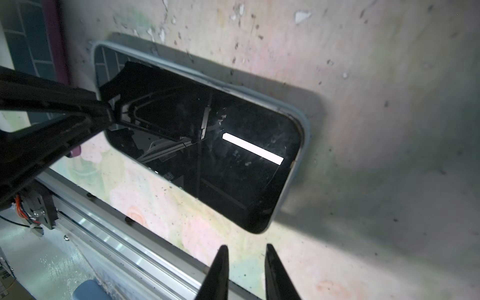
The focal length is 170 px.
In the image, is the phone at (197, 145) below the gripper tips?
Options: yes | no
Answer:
no
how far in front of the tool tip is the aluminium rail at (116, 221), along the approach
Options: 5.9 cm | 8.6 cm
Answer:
8.6 cm
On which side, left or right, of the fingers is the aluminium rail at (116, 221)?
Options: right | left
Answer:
left
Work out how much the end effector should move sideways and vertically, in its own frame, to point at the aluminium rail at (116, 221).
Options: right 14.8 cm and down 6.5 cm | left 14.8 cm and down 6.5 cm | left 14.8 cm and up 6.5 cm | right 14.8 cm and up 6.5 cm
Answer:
left 14.8 cm and down 6.5 cm
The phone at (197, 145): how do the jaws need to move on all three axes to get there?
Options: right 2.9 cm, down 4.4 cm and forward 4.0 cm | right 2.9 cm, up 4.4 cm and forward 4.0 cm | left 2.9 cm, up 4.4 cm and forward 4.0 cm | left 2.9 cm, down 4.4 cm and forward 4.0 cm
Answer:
left 2.9 cm, up 4.4 cm and forward 4.0 cm
